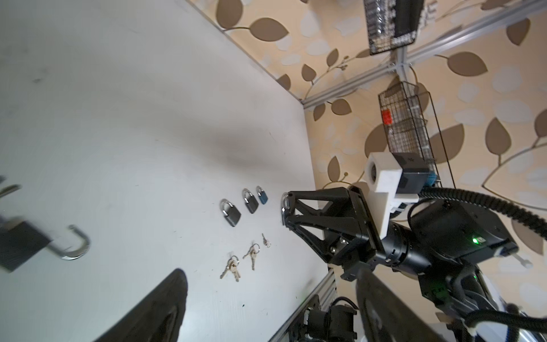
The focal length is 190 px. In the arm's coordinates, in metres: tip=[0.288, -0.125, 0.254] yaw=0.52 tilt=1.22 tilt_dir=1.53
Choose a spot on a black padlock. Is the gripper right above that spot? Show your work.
Black padlock: at (230, 211)
Where the gripper would land: (94, 275)
Error right in the image ≈ 0.185 m
Error up in the image ≈ 0.105 m
Image right, in the arm's axes = (cos(yaw), sin(yaw)) = (cos(0.52), sin(0.52)) = (0.868, 0.497)
Image up, in the arm's axes = (-sin(yaw), cos(yaw)) = (-0.497, 0.868)
Move = error right · image right + error up · image up = 0.185 · (0.868, 0.497) + 0.105 · (-0.497, 0.868) = (0.108, 0.183) m
Target = tip + move = (0.288, -0.125) + (0.108, 0.183) = (0.396, 0.058) m
Length of the move = √(0.108² + 0.183²) = 0.212 m
Lined up (within 0.02 m)? 0.212 ≥ 0.02, so no
